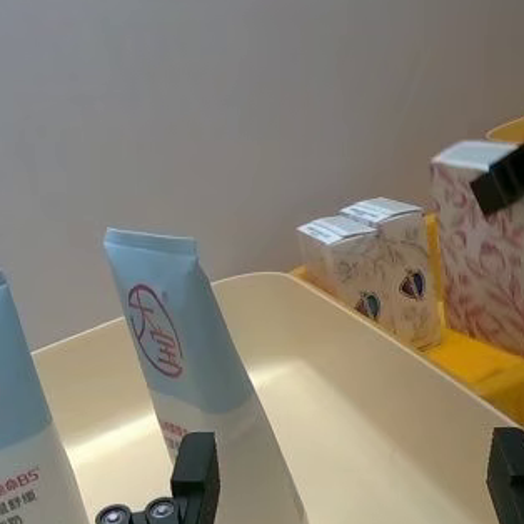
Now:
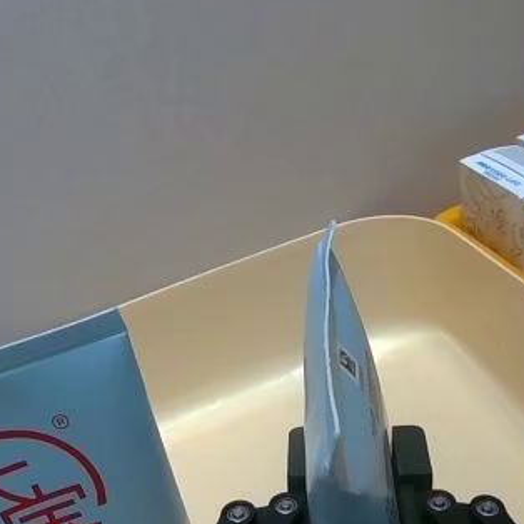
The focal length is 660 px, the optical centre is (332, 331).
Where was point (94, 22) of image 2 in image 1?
[18, 140]
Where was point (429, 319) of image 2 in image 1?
[290, 353]
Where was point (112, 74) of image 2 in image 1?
[32, 175]
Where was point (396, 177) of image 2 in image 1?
[255, 246]
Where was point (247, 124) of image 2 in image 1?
[135, 208]
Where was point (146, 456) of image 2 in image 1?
[20, 368]
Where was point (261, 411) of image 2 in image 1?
[155, 432]
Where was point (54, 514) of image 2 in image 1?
out of view
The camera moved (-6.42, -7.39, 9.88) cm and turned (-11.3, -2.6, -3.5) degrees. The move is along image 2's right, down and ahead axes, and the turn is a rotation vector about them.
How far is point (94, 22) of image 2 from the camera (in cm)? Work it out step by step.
Same point in image 1: (18, 140)
Lens distortion: small
With the camera's turn undone = (18, 140) rotated by (11.3, 2.6, 3.5) degrees = (47, -26)
Parallax in y = -26 − 22 = -48 px
Pixels from centre = -26 − 331 = -357 px
Depth = (focal length × move down − pixels from centre × move ahead) ÷ parallax = (660 × (-7.39) − (-357) × 9.88) ÷ (-48) = (-4877.4 − (-3527.16)) ÷ (-48) = -1350.24 ÷ (-48) = 28.1 cm
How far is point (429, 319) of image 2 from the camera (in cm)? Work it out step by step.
Same point in image 1: (290, 353)
Lens distortion: small
With the camera's turn undone = (290, 353) rotated by (11.3, 2.6, 3.5) degrees = (322, 220)
Parallax in x = 322 − 429 = -107 px
Pixels from centre = 322 − 332 = -10 px
Depth = (focal length × move right − pixels from centre × move ahead) ÷ parallax = (660 × (-6.42) − (-10) × 9.88) ÷ (-107) = (-4237.2 − (-98.8)) ÷ (-107) = -4138.4 ÷ (-107) = 38.7 cm
